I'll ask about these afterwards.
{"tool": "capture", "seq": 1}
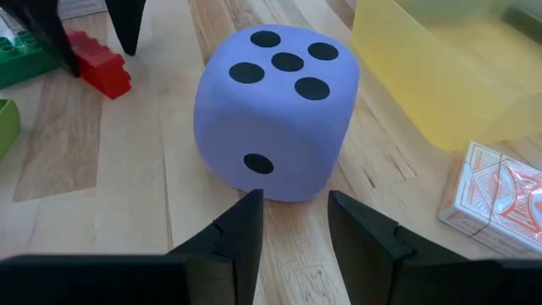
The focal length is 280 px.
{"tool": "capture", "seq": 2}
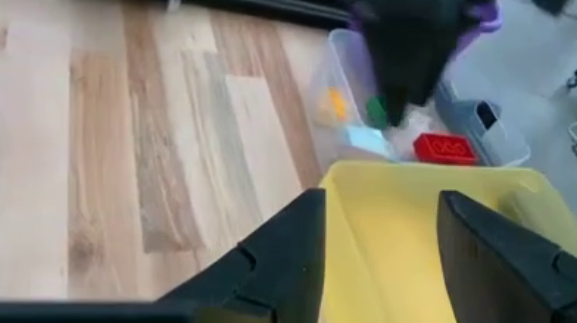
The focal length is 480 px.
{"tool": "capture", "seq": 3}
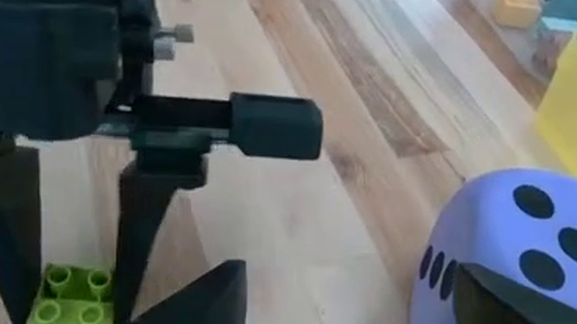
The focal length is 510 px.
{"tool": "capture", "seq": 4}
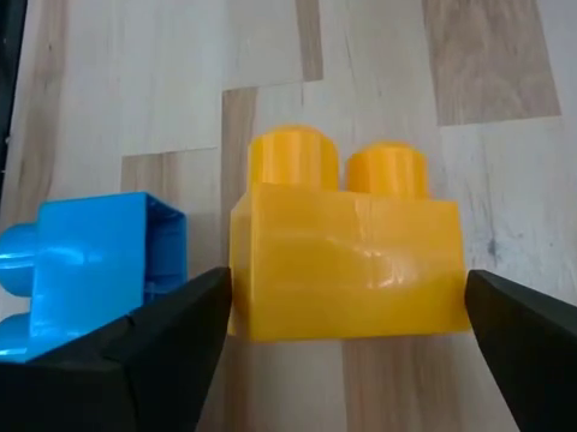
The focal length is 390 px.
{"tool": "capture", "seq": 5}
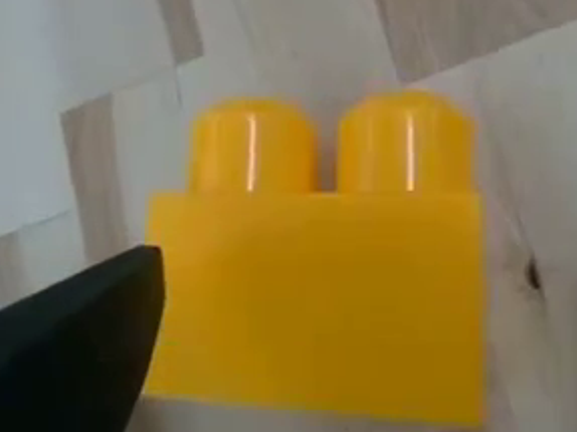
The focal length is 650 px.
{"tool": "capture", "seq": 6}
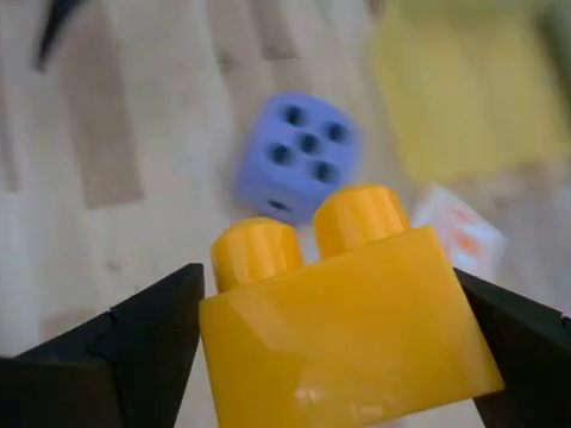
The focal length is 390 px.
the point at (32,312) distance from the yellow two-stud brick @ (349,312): 28.7 centimetres
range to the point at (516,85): 44.6 centimetres
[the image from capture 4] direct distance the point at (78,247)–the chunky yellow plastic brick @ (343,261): 8.4 centimetres
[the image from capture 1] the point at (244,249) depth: 6.8 centimetres
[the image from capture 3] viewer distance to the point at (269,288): 24.2 centimetres
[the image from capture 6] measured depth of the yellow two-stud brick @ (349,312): 8.0 centimetres
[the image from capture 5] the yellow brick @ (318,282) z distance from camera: 11.6 centimetres
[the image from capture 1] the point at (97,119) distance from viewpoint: 21.1 centimetres
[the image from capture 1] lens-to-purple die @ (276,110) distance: 12.3 centimetres
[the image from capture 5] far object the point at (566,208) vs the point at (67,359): The point at (566,208)
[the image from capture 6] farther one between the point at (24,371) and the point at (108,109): The point at (108,109)
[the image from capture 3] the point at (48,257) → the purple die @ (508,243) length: 19.8 centimetres
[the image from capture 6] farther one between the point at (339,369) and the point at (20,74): The point at (20,74)
